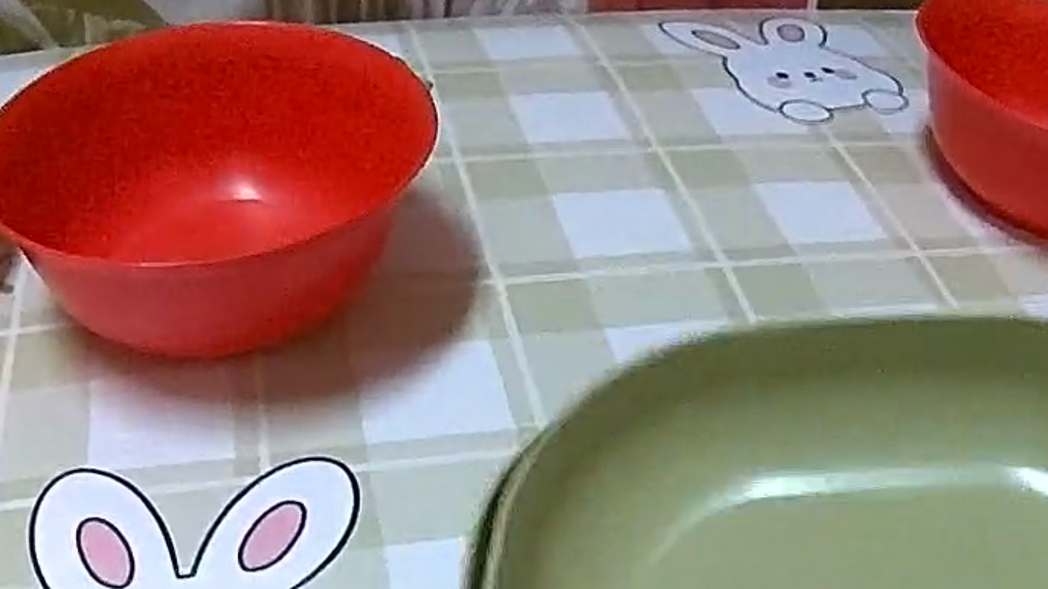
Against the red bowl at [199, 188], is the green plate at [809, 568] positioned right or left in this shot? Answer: Right
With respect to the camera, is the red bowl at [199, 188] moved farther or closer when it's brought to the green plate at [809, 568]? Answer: Closer
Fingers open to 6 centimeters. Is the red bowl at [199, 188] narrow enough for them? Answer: Nope
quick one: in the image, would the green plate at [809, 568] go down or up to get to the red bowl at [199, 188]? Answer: Up
